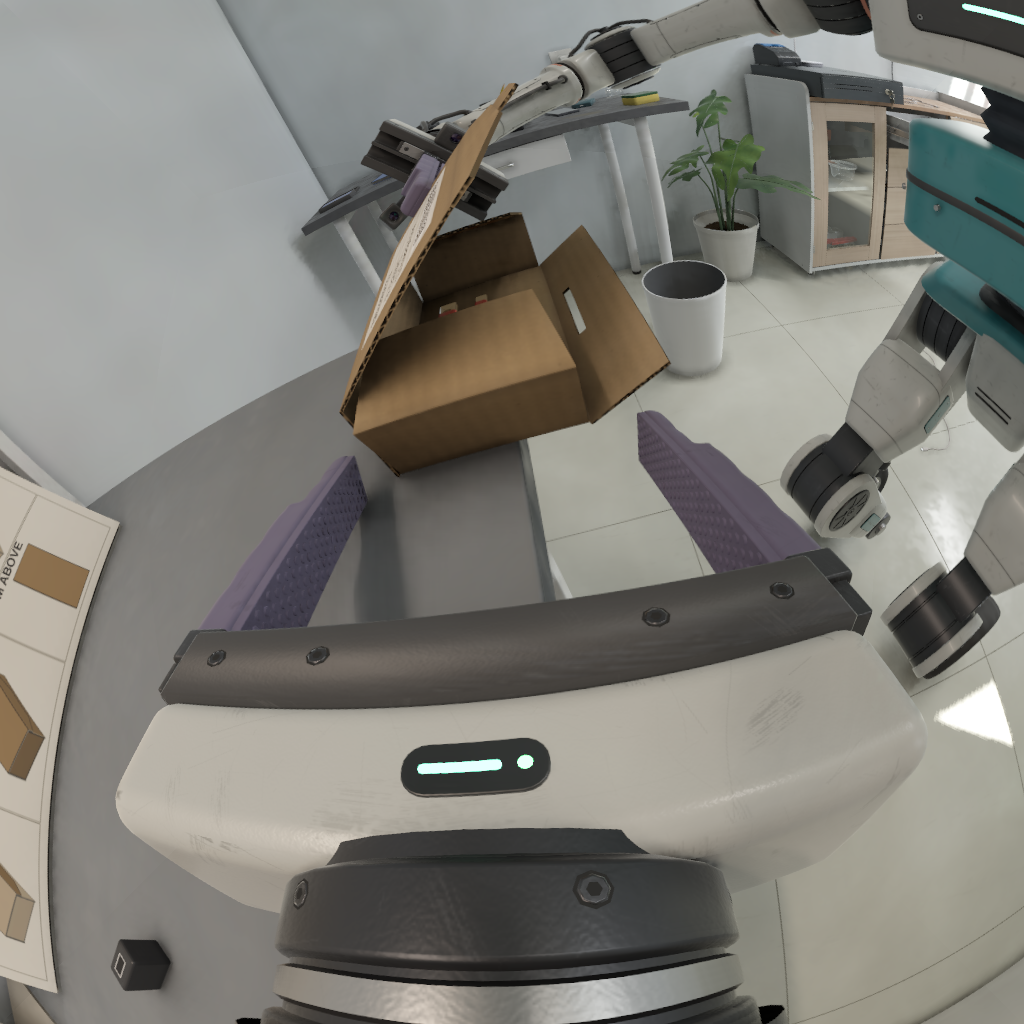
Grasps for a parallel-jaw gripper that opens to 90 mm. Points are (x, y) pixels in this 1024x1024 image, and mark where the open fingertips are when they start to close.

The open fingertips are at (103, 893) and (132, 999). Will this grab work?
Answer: No

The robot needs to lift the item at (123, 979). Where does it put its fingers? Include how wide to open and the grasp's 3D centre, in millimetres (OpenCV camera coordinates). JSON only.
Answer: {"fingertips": [[138, 906], [176, 1023]], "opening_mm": 66, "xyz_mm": [-172, 218, 94]}

